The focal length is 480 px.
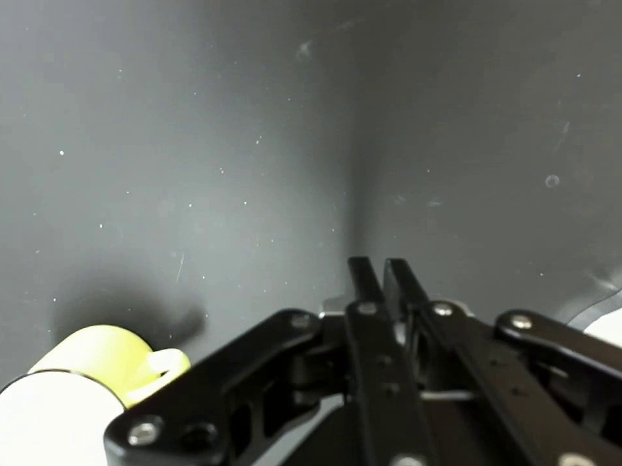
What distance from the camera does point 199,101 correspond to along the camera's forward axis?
34.2cm

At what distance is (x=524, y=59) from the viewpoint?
350 millimetres

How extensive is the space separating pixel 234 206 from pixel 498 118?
8.17 inches

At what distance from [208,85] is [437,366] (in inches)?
11.10

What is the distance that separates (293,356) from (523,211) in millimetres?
314

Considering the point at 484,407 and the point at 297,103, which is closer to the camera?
the point at 484,407

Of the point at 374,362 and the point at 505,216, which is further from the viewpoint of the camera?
the point at 505,216

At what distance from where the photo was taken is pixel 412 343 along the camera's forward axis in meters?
0.14

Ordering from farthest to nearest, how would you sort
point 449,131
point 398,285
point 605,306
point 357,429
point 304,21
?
point 605,306
point 449,131
point 304,21
point 398,285
point 357,429

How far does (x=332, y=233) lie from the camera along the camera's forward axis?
0.37 meters

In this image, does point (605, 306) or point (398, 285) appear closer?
point (398, 285)

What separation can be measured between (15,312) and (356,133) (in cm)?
30.0

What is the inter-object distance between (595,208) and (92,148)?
1.261 feet

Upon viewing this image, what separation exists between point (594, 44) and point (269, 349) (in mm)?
363

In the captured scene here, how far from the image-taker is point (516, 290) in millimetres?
386

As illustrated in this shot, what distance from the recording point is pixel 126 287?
1.210 feet

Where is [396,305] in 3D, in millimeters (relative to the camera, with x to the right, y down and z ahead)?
(27, 23, 151)

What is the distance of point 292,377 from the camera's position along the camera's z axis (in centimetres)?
12.0

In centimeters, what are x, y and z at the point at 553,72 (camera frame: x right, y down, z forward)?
(17.6, -11.7, 35.3)

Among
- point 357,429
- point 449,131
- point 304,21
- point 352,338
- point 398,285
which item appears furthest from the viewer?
point 449,131

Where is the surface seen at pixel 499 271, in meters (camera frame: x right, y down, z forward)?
(0.149, 0.031, 0.382)

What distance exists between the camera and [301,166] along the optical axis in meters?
0.36

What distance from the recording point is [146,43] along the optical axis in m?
0.33
